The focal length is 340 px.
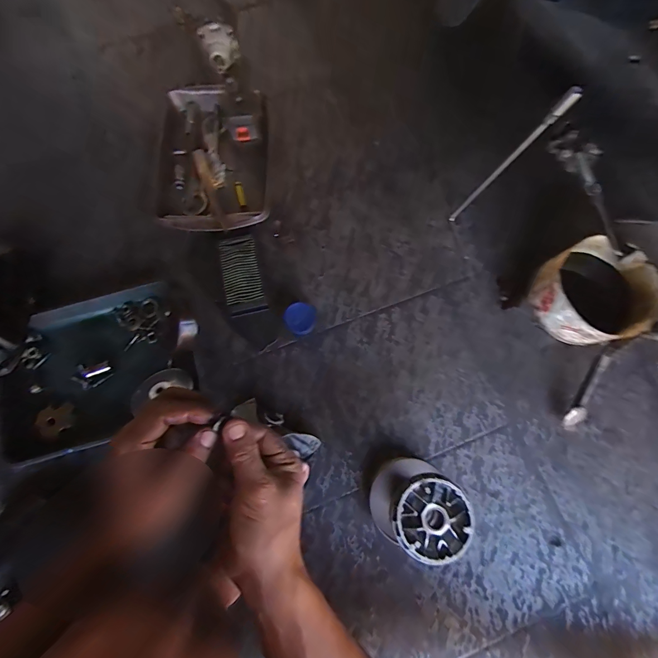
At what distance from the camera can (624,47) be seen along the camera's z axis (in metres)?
0.467

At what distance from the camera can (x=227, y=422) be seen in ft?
0.933

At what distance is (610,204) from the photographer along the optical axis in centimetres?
51.7

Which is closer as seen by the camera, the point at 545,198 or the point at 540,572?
the point at 540,572

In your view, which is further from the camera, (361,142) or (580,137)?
(361,142)

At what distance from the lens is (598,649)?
0.560m

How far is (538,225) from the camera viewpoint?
75.1 cm

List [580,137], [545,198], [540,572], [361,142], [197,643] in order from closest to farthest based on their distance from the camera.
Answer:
[197,643], [580,137], [540,572], [545,198], [361,142]

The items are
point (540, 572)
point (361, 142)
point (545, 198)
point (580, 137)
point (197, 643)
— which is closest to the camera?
point (197, 643)

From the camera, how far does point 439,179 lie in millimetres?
772

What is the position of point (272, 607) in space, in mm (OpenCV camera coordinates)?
(-42, 209, 258)

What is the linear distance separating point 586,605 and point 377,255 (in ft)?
2.356

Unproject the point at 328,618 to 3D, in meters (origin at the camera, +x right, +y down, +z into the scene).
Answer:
(0.000, 0.228, 0.271)

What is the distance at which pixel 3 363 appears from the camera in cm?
57.8

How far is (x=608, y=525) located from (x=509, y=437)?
212 mm

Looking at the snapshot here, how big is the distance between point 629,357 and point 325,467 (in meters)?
0.638

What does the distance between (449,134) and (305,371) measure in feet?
2.026

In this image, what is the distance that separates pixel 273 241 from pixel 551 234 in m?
0.598

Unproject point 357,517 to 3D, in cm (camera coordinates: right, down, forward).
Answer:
(5.0, 33.2, 60.6)

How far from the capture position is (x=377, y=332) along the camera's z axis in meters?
0.692

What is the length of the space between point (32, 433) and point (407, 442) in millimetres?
663

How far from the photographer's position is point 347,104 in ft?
2.853

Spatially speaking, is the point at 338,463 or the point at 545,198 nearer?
the point at 338,463
